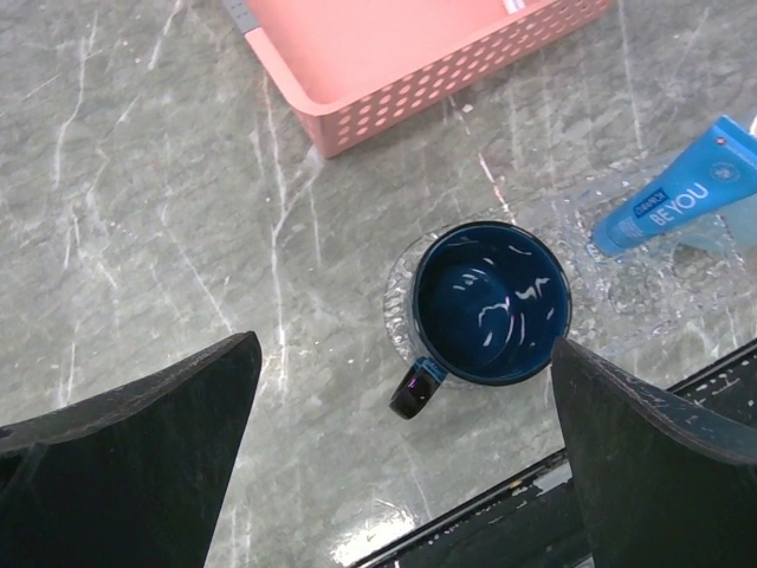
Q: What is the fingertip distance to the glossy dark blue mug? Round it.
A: 8 inches
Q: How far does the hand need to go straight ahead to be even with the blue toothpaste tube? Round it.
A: 5 inches
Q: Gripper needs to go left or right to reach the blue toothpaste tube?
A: right
